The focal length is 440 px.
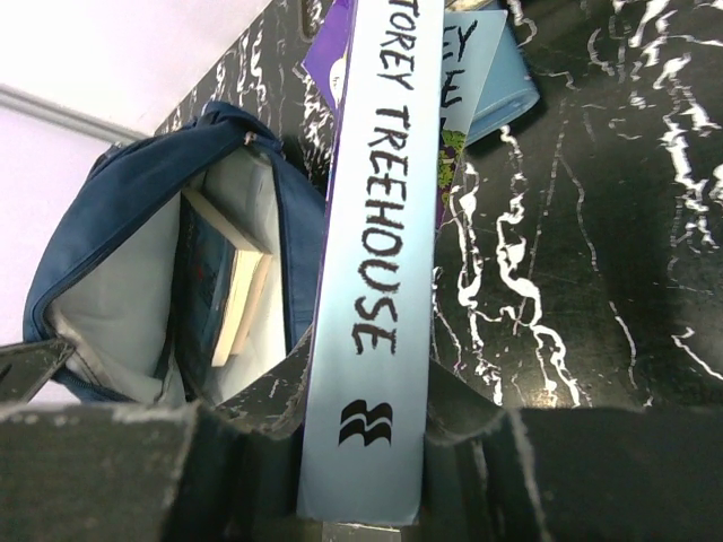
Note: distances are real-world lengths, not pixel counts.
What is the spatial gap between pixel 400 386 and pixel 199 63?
2.806 feet

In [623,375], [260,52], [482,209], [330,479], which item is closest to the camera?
[330,479]

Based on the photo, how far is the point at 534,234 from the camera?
0.323 meters

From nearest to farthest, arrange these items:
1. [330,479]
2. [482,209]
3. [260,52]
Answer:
[330,479] < [482,209] < [260,52]

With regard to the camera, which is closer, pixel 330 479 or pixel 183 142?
pixel 330 479

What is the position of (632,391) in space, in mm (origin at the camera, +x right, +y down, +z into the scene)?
(161, 70, 265)

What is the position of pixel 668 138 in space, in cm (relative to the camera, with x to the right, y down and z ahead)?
(18.9, -8.6, 27.3)

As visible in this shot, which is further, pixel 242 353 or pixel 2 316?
pixel 2 316

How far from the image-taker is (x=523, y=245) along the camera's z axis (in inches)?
12.90

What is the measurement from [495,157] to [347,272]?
31.7cm

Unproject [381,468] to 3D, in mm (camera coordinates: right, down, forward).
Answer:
(2, 30, 68)

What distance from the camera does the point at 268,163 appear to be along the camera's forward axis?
0.416 m

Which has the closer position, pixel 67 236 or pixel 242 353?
pixel 67 236

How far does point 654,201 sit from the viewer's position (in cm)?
27.3

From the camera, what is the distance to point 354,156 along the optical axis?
79 mm

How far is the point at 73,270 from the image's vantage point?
0.302 metres

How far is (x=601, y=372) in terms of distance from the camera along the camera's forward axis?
0.279 meters

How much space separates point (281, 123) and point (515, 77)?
342 mm

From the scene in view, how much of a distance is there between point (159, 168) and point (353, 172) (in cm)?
31.6

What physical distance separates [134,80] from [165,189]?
59.3 cm

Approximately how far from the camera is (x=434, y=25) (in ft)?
0.286

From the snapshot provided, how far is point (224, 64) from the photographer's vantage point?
2.444ft
